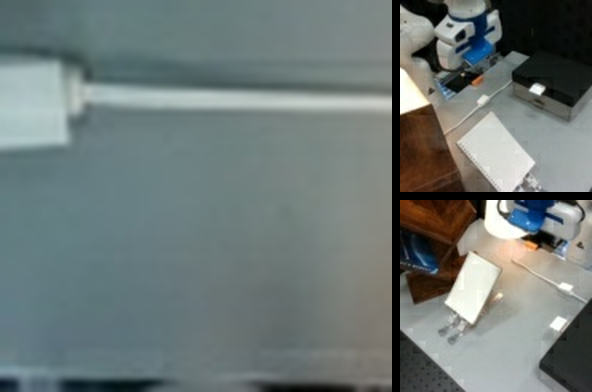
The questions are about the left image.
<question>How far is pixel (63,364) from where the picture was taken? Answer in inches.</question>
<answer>15.2 in</answer>
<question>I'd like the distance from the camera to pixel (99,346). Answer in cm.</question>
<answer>38.0 cm</answer>
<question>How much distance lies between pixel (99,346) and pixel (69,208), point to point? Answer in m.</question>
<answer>0.065 m</answer>
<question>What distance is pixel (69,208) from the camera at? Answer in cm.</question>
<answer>35.2 cm</answer>
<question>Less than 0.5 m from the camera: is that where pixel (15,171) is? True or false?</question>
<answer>true</answer>
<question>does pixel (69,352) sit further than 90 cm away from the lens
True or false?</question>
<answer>false</answer>
